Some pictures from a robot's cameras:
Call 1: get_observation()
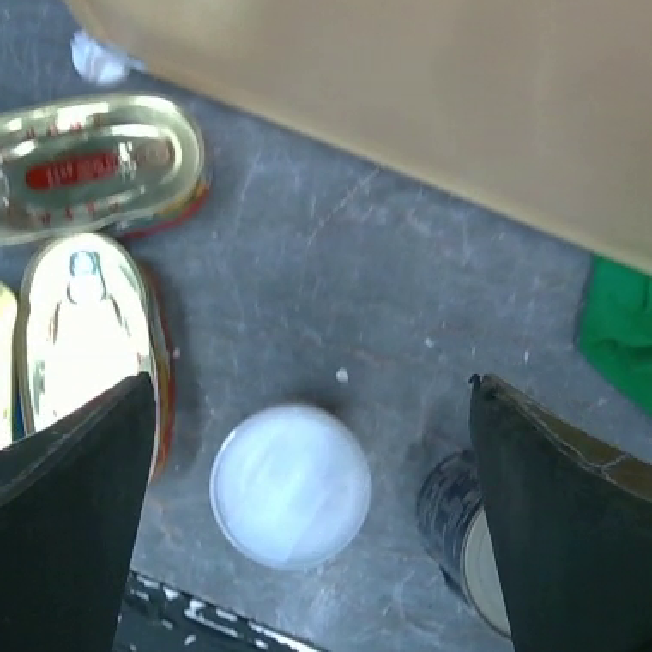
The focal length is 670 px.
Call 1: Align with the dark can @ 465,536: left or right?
right
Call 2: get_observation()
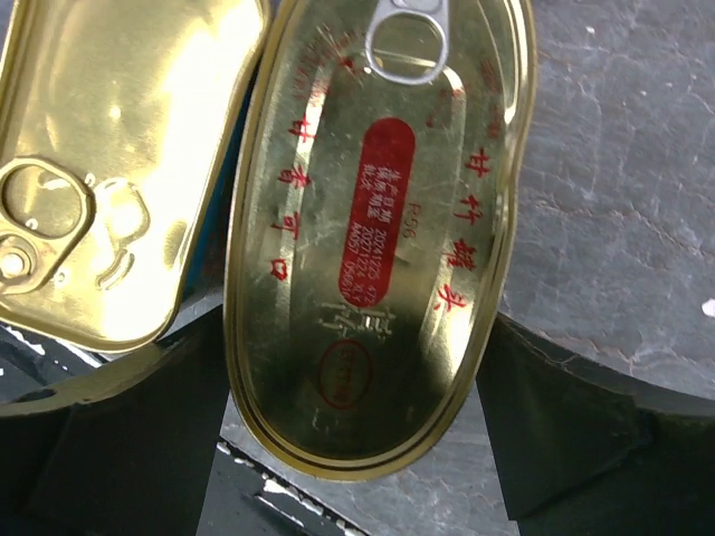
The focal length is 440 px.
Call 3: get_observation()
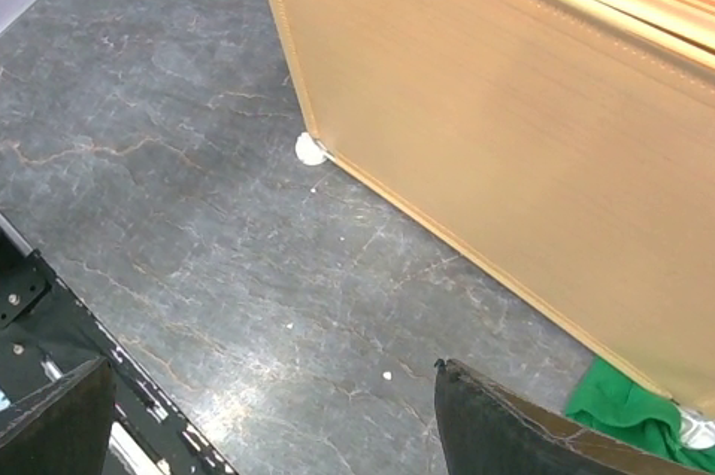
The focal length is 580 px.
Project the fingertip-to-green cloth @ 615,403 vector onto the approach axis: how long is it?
0.145m
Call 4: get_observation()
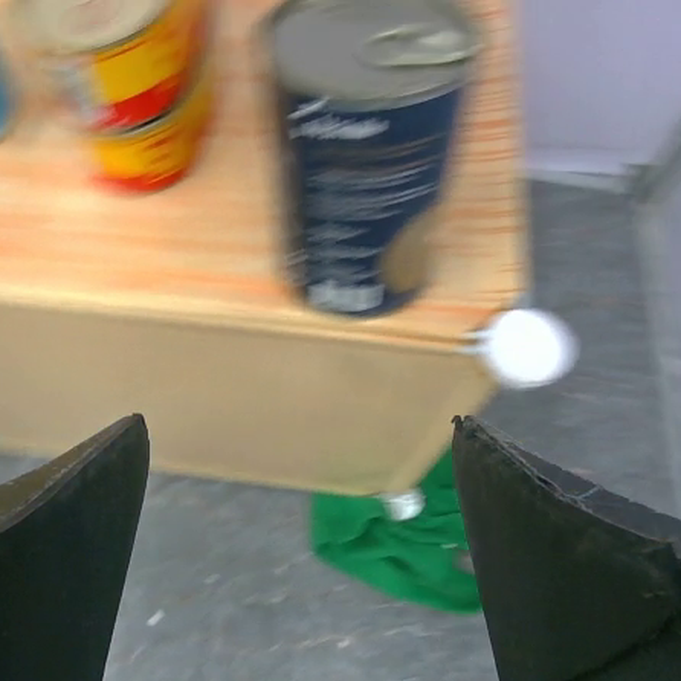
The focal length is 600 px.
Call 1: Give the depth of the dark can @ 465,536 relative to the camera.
0.290m
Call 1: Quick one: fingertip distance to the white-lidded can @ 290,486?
0.131m
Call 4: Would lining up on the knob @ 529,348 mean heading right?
yep
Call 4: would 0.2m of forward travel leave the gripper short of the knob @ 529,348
nope
